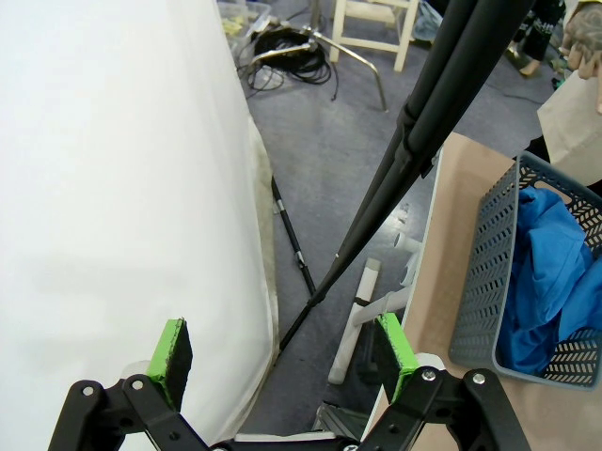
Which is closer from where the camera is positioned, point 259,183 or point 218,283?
point 218,283

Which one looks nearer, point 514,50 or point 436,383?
point 436,383

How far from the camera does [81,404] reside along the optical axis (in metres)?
0.081

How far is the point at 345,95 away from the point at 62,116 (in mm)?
1580

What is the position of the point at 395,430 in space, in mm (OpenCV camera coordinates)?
(26, 53, 77)

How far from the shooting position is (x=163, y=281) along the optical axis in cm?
42.3

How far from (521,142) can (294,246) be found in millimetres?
1448

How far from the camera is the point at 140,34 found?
1.239 feet

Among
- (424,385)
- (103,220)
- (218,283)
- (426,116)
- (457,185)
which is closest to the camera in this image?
(424,385)

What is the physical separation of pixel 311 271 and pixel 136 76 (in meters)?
1.073

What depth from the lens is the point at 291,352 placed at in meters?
1.257

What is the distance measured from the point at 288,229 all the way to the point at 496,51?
1.248m

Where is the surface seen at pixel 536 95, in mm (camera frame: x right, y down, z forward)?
(1638, -928, 1774)

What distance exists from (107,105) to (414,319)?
0.465 m

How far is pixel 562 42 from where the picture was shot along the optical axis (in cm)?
206.2

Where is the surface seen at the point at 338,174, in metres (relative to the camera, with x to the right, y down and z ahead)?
(0.189, -0.254, 1.486)

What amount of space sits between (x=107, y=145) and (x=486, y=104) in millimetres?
2008

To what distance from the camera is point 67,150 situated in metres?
0.248

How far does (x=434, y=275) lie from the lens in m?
0.462

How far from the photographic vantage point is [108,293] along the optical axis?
0.308 meters

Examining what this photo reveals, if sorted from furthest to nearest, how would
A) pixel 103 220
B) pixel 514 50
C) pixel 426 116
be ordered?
pixel 514 50
pixel 103 220
pixel 426 116

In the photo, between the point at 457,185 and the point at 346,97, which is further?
the point at 346,97

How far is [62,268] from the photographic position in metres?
0.242
